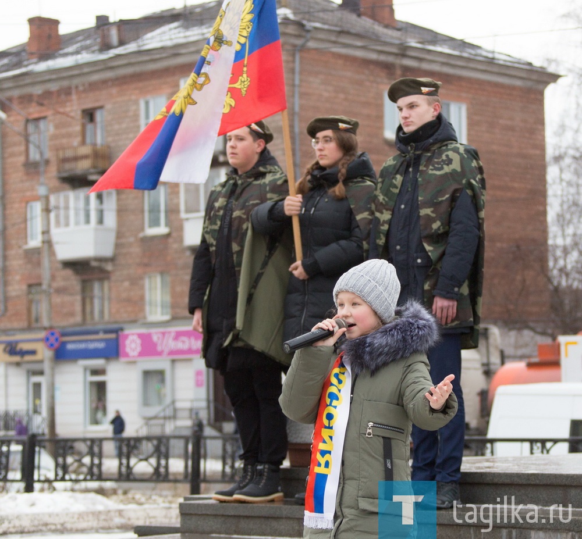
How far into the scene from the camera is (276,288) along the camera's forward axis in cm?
639

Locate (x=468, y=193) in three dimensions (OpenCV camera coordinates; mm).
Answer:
(965, -412, 5668)

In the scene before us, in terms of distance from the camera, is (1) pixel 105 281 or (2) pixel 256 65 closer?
(2) pixel 256 65

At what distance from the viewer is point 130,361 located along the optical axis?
36688mm

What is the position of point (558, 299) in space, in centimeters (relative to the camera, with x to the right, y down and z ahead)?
(843, 94, 3281)

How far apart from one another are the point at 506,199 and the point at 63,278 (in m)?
16.6

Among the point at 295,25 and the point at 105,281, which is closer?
the point at 295,25

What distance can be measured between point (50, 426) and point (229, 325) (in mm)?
24468

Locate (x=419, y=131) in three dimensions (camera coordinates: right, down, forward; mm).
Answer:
(726, -777, 5863)

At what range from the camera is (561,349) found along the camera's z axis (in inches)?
632

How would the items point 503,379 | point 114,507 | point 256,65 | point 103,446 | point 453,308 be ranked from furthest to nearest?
1. point 503,379
2. point 103,446
3. point 114,507
4. point 256,65
5. point 453,308

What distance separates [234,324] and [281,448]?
0.81m

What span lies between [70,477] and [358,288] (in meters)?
12.4

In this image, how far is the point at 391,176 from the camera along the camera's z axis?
19.4 ft

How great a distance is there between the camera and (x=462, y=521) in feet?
17.2

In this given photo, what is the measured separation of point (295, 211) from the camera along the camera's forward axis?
6070 millimetres

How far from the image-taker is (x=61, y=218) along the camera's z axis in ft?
126

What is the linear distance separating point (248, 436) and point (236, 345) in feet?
2.05

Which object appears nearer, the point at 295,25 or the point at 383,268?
the point at 383,268

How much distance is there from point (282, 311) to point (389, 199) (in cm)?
101

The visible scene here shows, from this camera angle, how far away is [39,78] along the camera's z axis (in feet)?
126

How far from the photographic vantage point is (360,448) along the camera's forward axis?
4.17 m

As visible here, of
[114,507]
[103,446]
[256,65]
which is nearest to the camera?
[256,65]
